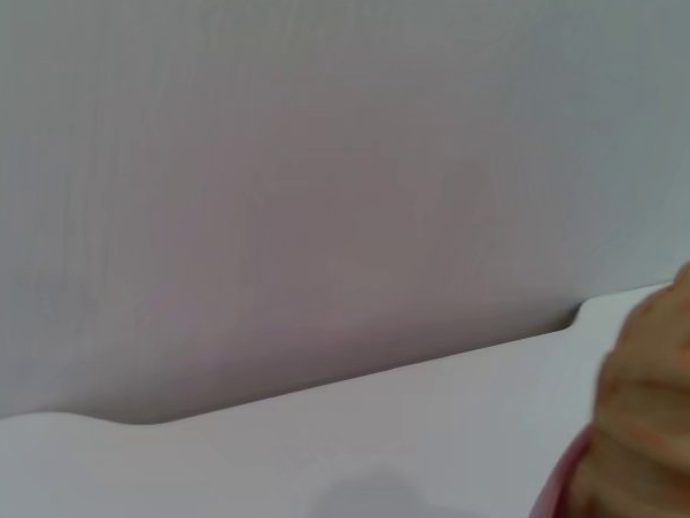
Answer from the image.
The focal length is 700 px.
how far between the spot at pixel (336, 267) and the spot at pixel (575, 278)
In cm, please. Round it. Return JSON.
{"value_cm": 22}
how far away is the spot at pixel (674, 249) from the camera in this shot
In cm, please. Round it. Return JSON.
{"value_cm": 58}
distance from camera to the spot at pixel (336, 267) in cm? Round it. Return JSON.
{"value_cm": 38}
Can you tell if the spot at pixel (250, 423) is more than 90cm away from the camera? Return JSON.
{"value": false}
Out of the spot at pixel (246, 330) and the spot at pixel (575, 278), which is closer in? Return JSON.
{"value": "spot at pixel (246, 330)"}
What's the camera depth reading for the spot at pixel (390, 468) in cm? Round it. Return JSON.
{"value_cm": 36}
